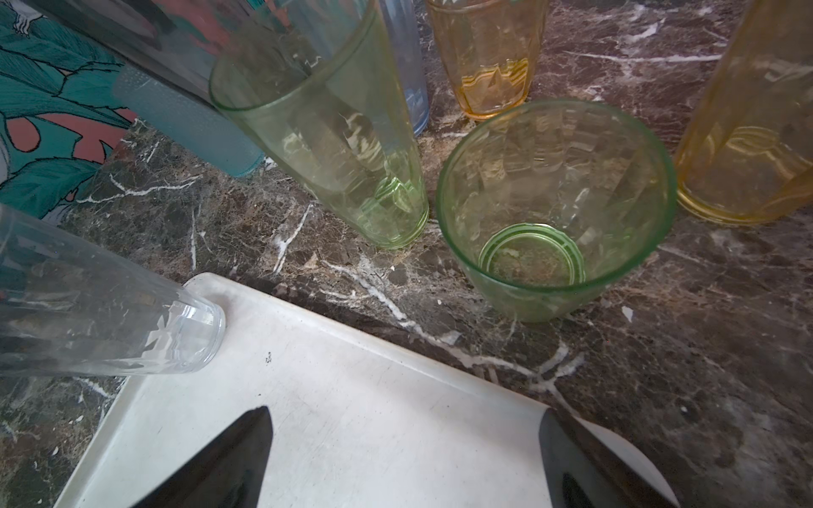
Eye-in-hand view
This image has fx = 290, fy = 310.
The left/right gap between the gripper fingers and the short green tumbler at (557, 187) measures 8.5 cm to the right.
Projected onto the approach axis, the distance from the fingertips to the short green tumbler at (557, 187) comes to 9.8 cm.
